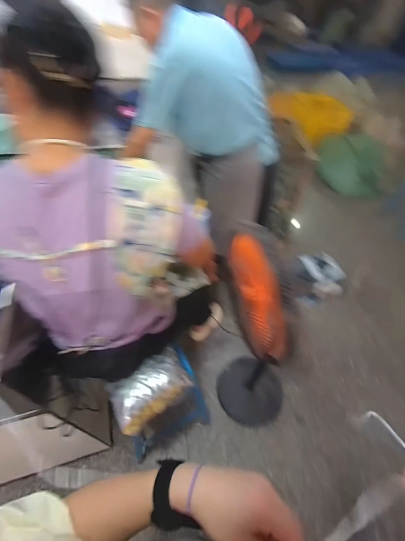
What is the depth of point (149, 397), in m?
0.741
